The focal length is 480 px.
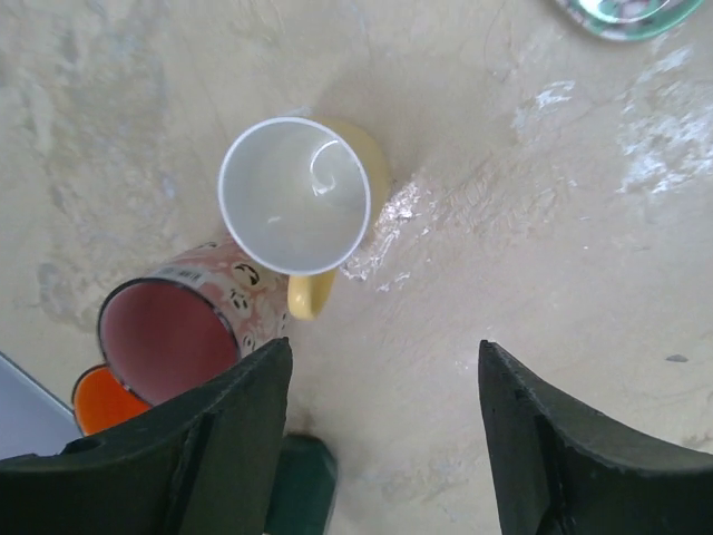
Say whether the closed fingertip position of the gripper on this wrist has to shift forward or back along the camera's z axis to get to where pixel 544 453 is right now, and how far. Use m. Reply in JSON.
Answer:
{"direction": "back", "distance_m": 0.073}

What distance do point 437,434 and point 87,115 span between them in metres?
0.365

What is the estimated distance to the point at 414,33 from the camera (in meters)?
0.299

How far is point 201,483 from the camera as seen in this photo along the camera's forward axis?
8.4cm

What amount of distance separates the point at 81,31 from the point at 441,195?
27.5 cm

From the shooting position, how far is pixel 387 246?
0.350 meters

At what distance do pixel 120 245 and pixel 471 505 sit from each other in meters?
0.368

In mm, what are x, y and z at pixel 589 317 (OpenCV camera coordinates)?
(170, 36, 330)

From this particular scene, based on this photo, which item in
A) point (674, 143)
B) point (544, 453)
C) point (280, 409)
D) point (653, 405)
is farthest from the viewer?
point (653, 405)

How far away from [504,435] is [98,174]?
380 mm

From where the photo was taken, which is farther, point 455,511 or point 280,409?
point 455,511

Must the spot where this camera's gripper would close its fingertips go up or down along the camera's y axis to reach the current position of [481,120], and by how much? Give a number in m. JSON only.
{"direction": "up", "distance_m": 0.121}

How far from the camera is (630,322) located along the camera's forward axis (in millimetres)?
324

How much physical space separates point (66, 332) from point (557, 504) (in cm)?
47.6

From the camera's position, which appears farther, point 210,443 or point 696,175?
point 696,175

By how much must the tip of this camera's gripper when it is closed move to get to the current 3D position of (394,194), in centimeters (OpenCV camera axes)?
(1.9, -7.7, 18.8)

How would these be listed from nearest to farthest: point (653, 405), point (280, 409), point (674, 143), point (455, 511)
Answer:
point (280, 409) < point (674, 143) < point (653, 405) < point (455, 511)

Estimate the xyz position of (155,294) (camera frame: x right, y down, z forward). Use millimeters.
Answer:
(-106, 15, 267)

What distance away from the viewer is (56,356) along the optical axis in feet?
1.516

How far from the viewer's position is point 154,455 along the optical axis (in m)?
0.070

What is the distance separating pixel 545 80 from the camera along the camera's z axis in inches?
11.36

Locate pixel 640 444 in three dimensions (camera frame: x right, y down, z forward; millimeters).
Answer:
(43, 27, 67)

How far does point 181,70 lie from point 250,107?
0.177 feet

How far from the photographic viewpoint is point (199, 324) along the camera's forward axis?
10.56 inches

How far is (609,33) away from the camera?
0.268m

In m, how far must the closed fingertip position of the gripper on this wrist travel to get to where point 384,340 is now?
0.231
